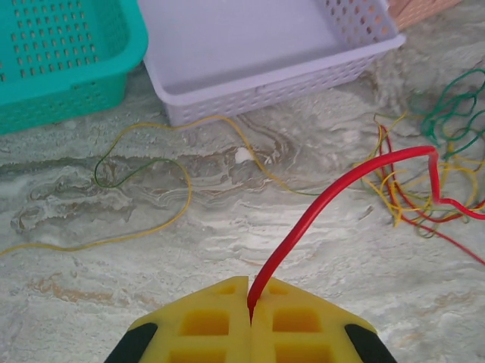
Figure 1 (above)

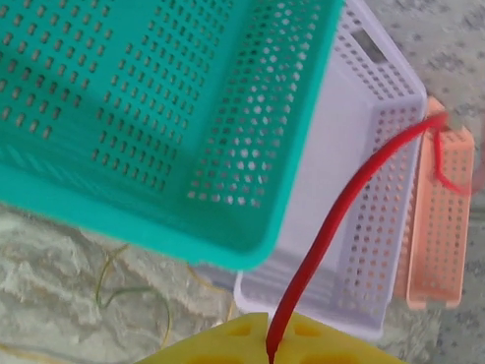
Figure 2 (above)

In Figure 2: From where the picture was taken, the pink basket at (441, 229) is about 66 cm away.
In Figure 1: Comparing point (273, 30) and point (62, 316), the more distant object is point (273, 30).
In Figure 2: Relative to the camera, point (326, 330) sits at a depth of 8 cm.
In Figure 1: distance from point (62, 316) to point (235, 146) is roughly 22 cm
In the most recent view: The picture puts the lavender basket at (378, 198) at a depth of 51 cm.
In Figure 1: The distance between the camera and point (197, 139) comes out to 32 cm.
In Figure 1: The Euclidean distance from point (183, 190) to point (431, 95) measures 34 cm.
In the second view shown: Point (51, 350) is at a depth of 28 cm.
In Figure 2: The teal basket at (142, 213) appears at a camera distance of 23 cm.
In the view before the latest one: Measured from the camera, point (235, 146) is 32 cm away.
